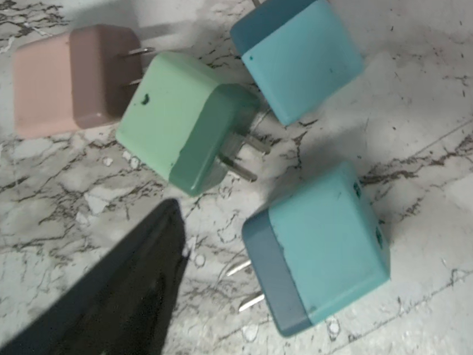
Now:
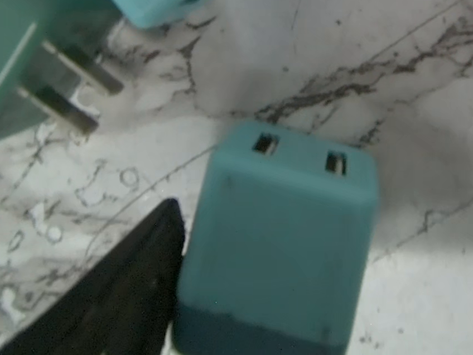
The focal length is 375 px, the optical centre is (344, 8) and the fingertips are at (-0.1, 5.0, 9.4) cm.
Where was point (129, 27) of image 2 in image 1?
[268, 121]
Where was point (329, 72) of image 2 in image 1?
[387, 161]
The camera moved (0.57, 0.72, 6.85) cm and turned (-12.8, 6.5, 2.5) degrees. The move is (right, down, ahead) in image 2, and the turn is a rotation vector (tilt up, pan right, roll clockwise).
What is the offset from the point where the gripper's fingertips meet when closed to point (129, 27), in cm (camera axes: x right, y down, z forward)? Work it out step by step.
In image 1: (268, 121)
Lens distortion: small
Corrected for the turn = (268, 121) rotated by (12.8, -6.5, -2.5) degrees = (230, 40)
Shift in x = 230 - 129 = 101 px
Pixels from centre = 230 - 344 = -114 px
Depth = (focal length * move right - pixels from centre * move ahead) / shift = (375 * 0.57 - (-114) * 6.85) / 101 = (213.75 - (-780.9)) / 101 = 994.65 / 101 = 9.8 cm
Right of the camera = (x - centre x) * depth / focal length = (129 - 344) * 9.8 / 375 = -5.6 cm
Down from the camera = (y - centre y) * depth / focal length = (27 - 8) * 9.8 / 375 = 0.5 cm
Offset = (right, down, depth) - fingertips = (-5.6, 0.5, 9.8) - (-0.1, 5.0, 9.4) = (-5.5, -4.5, 0.4) cm
Between the fingers? no
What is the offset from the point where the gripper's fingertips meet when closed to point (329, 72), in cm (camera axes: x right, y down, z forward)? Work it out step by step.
In image 1: (387, 161)
Lens distortion: small
Corrected for the turn = (387, 161) rotated by (12.8, -6.5, -2.5) degrees = (347, 68)
Shift in x = 347 - 329 = 18 px
Pixels from centre = 347 - 344 = 3 px
Depth = (focal length * move right - pixels from centre * move ahead) / shift = (375 * 0.57 - 3 * 6.85) / 18 = (213.75 - 20.55) / 18 = 193.2 / 18 = 10.7 cm
Right of the camera = (x - centre x) * depth / focal length = (329 - 344) * 10.7 / 375 = -0.4 cm
Down from the camera = (y - centre y) * depth / focal length = (72 - 8) * 10.7 / 375 = 1.8 cm
Offset = (right, down, depth) - fingertips = (-0.4, 1.8, 10.7) - (-0.1, 5.0, 9.4) = (-0.3, -3.2, 1.3) cm
Between the fingers? no
